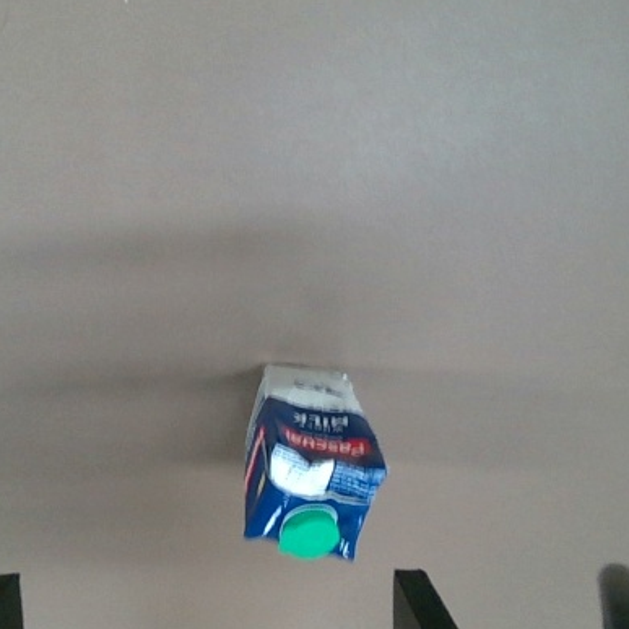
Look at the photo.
[INFO] the blue milk carton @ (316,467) horizontal offset from tool tip: right 2 in
